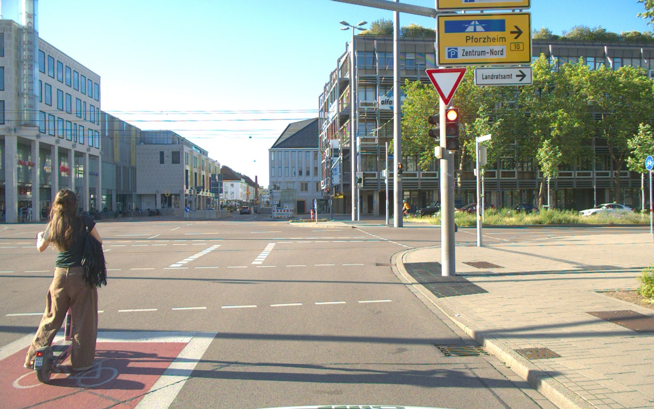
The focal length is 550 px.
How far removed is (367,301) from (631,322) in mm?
3602

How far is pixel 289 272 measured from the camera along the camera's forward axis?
39.3ft

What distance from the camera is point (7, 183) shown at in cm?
5994

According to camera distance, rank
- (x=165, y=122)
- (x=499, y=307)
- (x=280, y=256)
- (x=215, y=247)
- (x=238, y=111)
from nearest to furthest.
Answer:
(x=499, y=307)
(x=280, y=256)
(x=215, y=247)
(x=238, y=111)
(x=165, y=122)

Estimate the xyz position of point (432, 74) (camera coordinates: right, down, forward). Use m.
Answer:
(2.05, -2.47, 11.25)

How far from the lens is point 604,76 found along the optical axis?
63.9m

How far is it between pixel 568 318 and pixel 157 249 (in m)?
13.8

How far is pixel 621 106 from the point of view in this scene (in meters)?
66.6

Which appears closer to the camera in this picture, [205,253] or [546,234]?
[205,253]

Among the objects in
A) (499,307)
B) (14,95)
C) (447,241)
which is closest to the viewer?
(499,307)

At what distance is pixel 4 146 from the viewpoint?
6427cm

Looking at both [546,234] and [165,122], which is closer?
[546,234]

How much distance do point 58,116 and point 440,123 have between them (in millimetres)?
48788

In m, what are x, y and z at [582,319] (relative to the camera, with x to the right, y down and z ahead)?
(3.10, 1.39, 6.81)

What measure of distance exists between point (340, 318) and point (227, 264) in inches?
250

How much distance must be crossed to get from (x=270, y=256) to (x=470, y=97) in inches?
1945

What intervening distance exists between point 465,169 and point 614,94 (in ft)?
59.9

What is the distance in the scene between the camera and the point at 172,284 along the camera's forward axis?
392 inches

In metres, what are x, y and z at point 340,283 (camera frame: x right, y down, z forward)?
(0.15, 1.49, 10.40)

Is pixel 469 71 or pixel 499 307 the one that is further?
pixel 469 71

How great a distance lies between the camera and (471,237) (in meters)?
23.4

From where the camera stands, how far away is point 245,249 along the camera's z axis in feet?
57.9

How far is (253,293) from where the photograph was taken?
30.2ft
